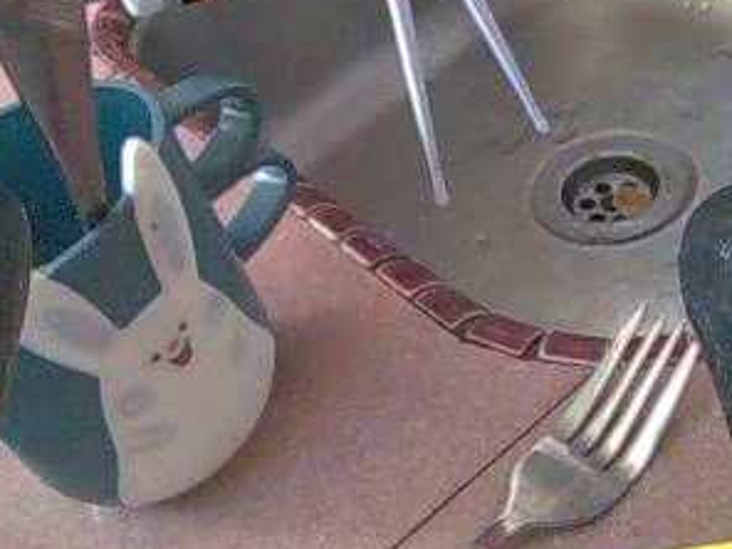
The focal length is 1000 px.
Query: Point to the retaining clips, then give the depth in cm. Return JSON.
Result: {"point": null, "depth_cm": null}
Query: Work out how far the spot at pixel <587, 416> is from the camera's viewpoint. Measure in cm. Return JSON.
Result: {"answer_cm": 25.5}
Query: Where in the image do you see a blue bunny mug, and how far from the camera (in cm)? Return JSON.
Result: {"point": [134, 342], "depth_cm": 23.2}
